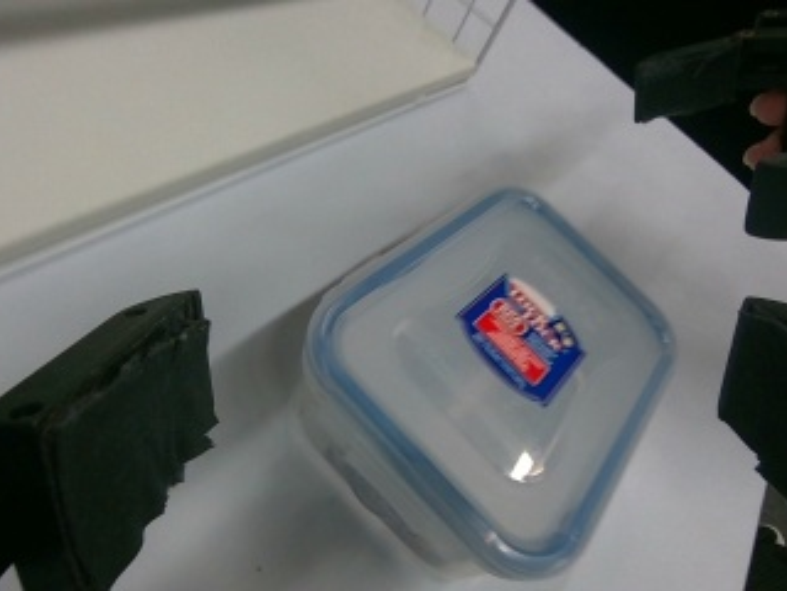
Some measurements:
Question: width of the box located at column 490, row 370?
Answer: 94 mm

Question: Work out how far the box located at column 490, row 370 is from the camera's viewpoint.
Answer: 152 mm

